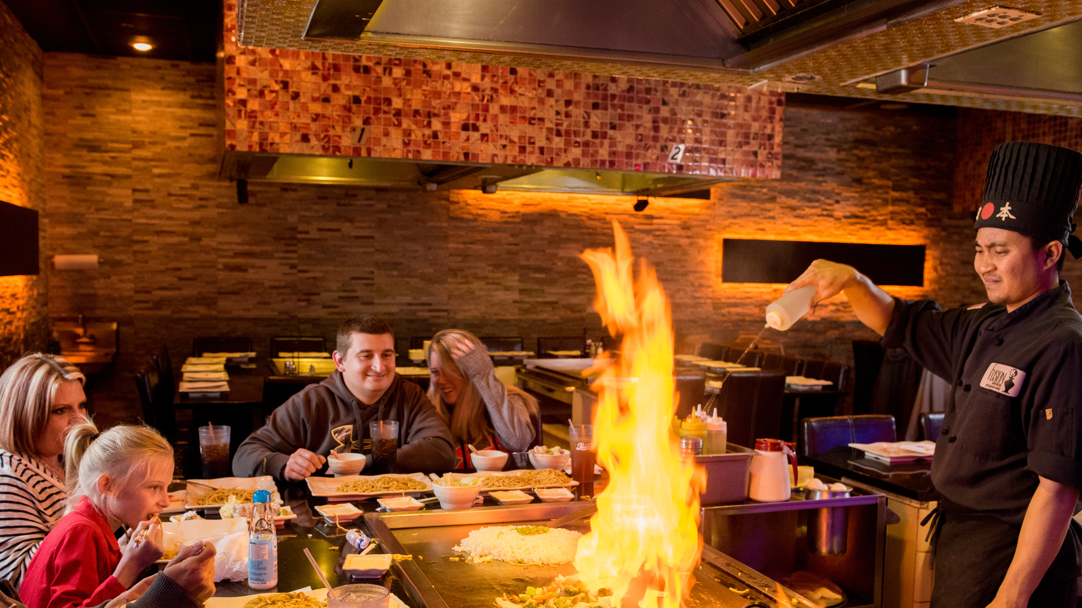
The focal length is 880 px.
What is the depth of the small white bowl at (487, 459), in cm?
333.8
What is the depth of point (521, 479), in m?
3.139
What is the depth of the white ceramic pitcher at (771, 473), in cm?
304.9
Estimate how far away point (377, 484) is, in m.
2.984
